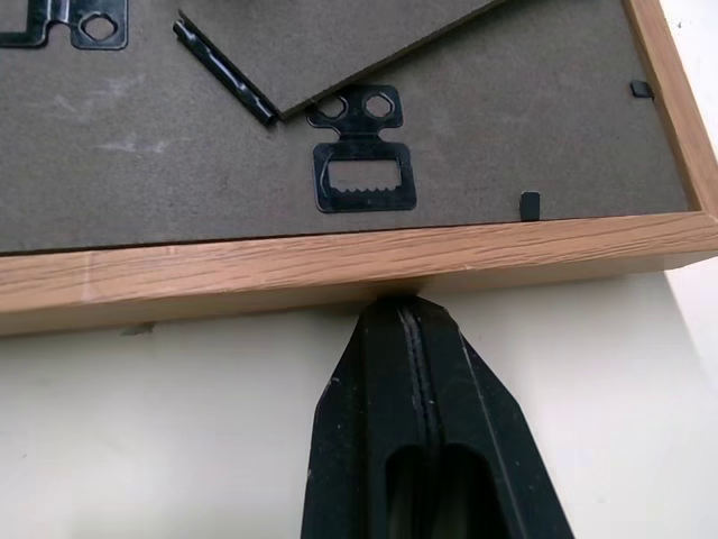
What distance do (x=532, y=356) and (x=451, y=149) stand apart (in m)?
0.054

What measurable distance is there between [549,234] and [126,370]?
0.094 metres

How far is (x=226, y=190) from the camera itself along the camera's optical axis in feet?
0.277

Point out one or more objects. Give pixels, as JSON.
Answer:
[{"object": "toothed metal hanger", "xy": [361, 173]}]

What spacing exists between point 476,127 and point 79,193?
83 millimetres

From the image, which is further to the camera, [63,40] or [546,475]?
[63,40]

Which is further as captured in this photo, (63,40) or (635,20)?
(635,20)

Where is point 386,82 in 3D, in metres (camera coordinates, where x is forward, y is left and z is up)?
(0.099, -0.008, 0.042)

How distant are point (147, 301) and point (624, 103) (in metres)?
0.121

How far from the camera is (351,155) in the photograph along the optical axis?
9.2 cm

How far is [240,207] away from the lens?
8.4 cm

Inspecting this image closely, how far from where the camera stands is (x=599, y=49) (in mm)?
115

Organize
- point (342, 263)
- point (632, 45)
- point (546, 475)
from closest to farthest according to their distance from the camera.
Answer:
point (546, 475), point (342, 263), point (632, 45)

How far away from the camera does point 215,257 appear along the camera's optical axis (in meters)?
0.077

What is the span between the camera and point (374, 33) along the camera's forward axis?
0.320 ft

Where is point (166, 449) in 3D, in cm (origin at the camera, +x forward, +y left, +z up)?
(8.8, 3.8, -3.6)

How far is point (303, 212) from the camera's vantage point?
0.281ft

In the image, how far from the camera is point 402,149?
0.095 m
